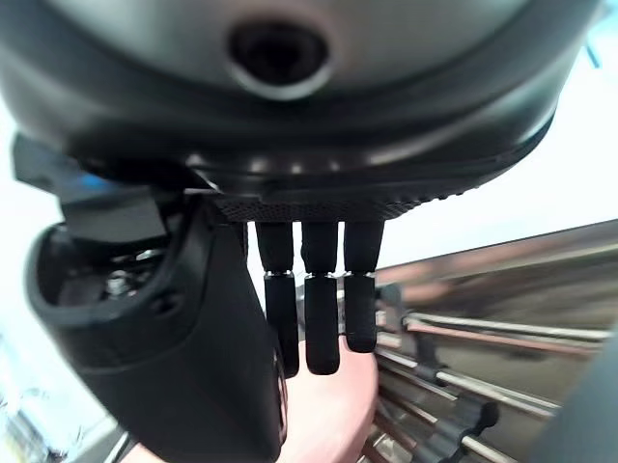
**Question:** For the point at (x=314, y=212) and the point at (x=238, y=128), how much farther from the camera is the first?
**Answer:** About 38mm

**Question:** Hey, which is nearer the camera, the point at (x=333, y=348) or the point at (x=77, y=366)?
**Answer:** The point at (x=77, y=366)

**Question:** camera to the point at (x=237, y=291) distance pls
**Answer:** About 66mm

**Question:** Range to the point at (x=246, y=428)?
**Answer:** About 69mm

